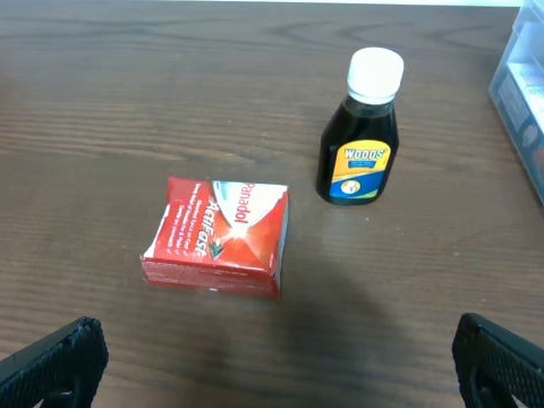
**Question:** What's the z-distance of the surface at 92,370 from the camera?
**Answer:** around 89 millimetres

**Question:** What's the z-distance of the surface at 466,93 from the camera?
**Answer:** around 383 millimetres

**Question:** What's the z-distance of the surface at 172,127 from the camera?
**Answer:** around 348 millimetres

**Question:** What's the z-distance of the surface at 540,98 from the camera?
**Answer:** around 290 millimetres

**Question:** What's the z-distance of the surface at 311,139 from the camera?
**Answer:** around 335 millimetres

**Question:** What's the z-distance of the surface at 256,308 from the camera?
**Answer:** around 229 millimetres

